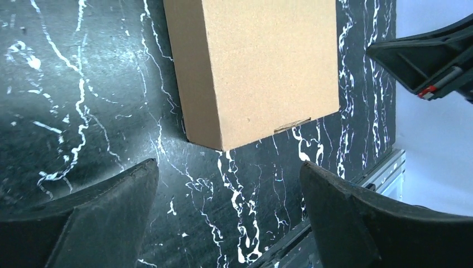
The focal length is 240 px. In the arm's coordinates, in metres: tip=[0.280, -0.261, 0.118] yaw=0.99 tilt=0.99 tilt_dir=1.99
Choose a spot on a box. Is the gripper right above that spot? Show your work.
Box: at (253, 47)
Spot straight below the gripper: (161, 146)
Offset right in the image: about 0.056 m
Offset up in the image: about 0.087 m
Image right, in the arm's axes = (cos(yaw), sin(yaw)) = (cos(0.99), sin(0.99)) = (0.549, 0.836)
Image up, in the arm's axes = (-sin(yaw), cos(yaw)) = (-0.836, 0.549)
Move = offset right * image right + offset up * image up = 0.056 * (0.549, 0.836) + 0.087 * (-0.836, 0.549) = (-0.042, 0.095) m
Target = tip + move = (0.280, -0.261) + (-0.042, 0.095) = (0.238, -0.166) m
Distance to move = sqrt((-0.042)^2 + 0.095^2) = 0.104 m
Lined up (within 0.02 m)? 0.104 >= 0.02, so no
